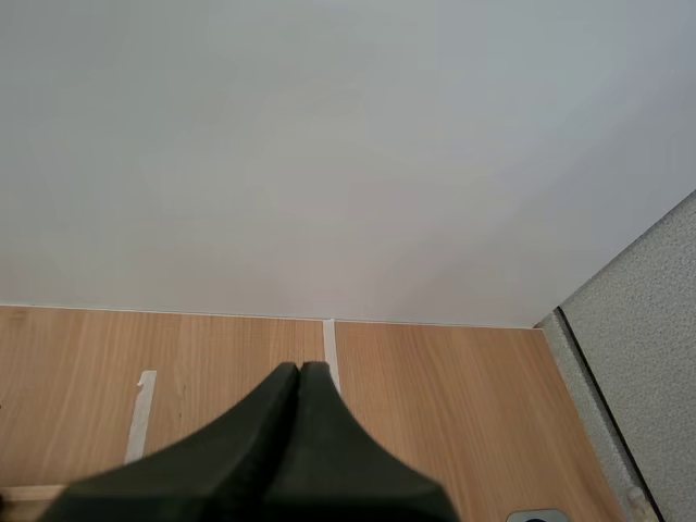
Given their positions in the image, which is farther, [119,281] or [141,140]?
[119,281]

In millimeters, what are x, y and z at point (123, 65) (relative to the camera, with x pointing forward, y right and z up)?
(213, -116, 102)

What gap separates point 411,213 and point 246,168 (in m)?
0.130

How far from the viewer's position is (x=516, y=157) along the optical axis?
0.294 meters

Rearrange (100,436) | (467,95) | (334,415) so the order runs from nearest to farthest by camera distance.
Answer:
(334,415), (467,95), (100,436)

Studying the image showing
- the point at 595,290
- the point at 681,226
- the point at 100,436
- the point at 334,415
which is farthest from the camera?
the point at 595,290

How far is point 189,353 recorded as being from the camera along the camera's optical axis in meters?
0.384

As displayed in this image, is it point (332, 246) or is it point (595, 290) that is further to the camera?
point (595, 290)

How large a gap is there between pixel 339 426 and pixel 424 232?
0.284 metres

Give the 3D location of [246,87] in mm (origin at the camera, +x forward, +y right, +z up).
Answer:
(230, -57, 98)

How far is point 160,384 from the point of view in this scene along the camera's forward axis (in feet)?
1.183

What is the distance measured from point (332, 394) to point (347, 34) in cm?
18.8

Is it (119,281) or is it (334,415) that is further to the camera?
(119,281)

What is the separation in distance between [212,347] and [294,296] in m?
0.089

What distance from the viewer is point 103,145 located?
24.9 centimetres

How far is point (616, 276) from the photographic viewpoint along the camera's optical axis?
1.373 ft

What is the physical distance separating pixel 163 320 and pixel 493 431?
0.338 metres

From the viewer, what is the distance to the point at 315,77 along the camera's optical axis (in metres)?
0.230

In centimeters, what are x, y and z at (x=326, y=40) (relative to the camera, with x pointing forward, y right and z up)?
(21.4, -1.2, 11.5)

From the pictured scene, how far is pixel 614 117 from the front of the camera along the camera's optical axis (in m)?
0.276

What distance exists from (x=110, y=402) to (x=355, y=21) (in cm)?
33.4

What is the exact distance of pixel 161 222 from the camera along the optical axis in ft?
1.007

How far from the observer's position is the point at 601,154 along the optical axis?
0.301 m
